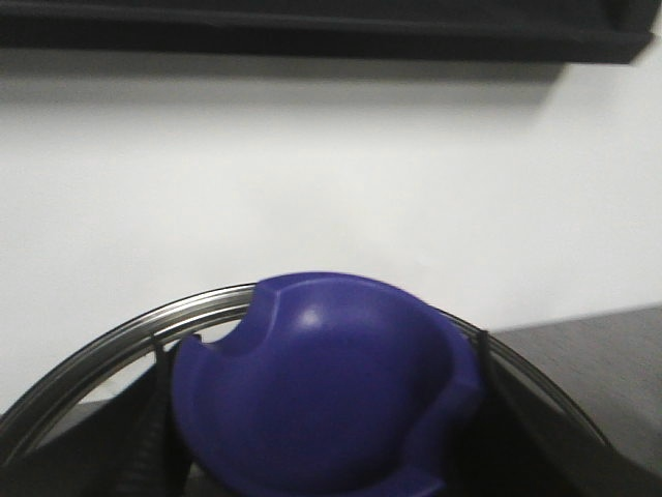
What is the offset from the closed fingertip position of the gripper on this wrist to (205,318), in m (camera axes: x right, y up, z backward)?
(-0.045, 0.001, -0.067)

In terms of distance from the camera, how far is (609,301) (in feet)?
2.000

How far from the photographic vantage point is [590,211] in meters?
0.529

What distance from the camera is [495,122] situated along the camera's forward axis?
447 millimetres

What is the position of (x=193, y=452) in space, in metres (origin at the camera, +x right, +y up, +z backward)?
(-0.023, -0.038, -0.087)

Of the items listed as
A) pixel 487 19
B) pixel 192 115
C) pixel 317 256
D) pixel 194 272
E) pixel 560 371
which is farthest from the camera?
pixel 560 371

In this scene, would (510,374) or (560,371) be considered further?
(560,371)

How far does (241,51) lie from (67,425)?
210 mm

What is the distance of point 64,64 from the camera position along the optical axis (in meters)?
0.326

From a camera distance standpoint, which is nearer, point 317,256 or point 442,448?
point 442,448

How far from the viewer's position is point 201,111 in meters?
0.364

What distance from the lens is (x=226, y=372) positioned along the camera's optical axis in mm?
108

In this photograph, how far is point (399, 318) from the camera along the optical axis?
125 millimetres

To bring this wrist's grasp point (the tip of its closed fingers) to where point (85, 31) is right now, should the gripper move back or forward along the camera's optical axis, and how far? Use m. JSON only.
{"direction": "forward", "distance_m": 0.147}

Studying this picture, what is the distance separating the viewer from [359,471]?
0.318 ft

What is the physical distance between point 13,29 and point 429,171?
315 mm

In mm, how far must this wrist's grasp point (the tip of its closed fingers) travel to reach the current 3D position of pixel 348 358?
6

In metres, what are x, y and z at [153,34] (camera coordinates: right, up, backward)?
(-0.095, 0.103, -0.274)

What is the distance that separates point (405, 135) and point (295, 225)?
0.119 meters

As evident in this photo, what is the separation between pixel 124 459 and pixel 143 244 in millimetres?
348

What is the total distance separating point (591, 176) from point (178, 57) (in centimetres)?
40.0

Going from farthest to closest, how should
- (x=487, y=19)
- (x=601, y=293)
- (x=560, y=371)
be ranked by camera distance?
(x=601, y=293)
(x=560, y=371)
(x=487, y=19)

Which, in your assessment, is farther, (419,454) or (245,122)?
(245,122)

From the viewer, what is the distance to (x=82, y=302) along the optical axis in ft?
1.316

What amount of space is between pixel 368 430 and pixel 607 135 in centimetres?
48.2

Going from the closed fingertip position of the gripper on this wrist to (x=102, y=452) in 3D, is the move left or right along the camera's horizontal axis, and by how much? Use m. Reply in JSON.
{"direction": "left", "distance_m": 0.030}

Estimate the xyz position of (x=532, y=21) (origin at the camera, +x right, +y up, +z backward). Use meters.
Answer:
(0.137, 0.141, -0.352)
